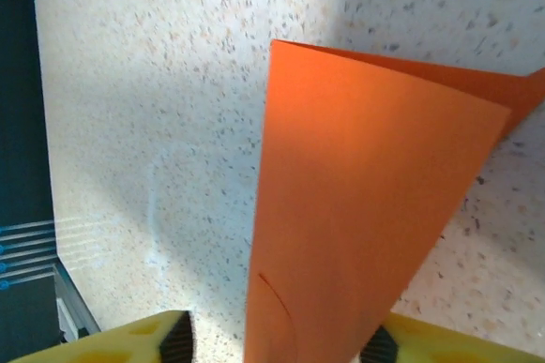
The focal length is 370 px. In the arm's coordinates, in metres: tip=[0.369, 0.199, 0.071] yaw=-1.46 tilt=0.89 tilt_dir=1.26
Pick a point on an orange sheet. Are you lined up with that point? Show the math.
Orange sheet: at (336, 207)
Going straight down, the gripper lands at: (403, 270)
Gap right in the image ~ -0.023 m
Gap up in the image ~ 0.022 m
Image right, in the arm's axes = (cos(yaw), sin(yaw)) = (cos(-1.46), sin(-1.46)) = (0.111, -0.994)
Image up, in the arm's axes = (-sin(yaw), cos(yaw)) = (0.994, 0.111)
Move = gap right * image right + gap up * image up = -0.023 * (0.111, -0.994) + 0.022 * (0.994, 0.111) = (0.019, 0.025) m
New position = tip + move = (0.369, 0.199) + (0.019, 0.025) = (0.388, 0.224) m
Distance to move = sqrt(0.019**2 + 0.025**2) = 0.031 m
Lined up (within 0.02 m)? 0.031 >= 0.02, so no
